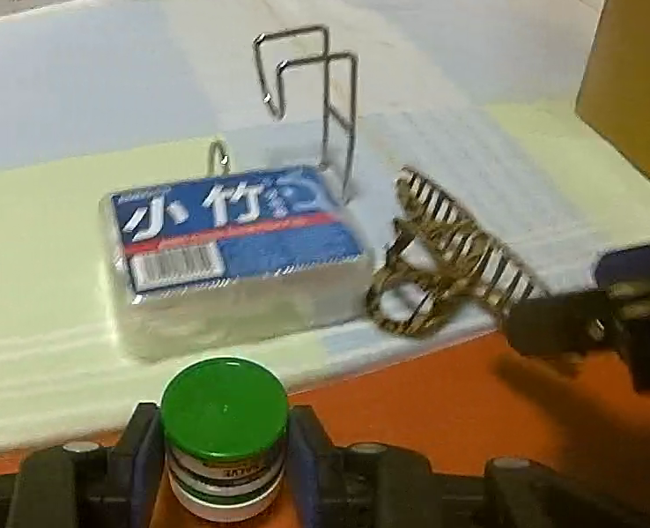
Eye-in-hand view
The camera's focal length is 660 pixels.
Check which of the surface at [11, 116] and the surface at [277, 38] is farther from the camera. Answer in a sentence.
Out of the surface at [11, 116] and the surface at [277, 38], the one further from the camera is the surface at [277, 38].
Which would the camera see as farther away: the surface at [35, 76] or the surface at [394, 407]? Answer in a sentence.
Comparing how far the surface at [35, 76] and the surface at [394, 407] are from the camera, the farther is the surface at [35, 76].
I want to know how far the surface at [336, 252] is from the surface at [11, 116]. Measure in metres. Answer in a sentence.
The surface at [11, 116] lies at a distance from the surface at [336, 252] of about 0.188 metres.
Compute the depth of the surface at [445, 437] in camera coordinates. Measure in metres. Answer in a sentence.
The depth of the surface at [445, 437] is 0.200 metres.
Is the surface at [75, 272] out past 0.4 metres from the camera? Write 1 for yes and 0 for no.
0
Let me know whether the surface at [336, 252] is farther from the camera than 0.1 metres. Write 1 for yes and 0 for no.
1
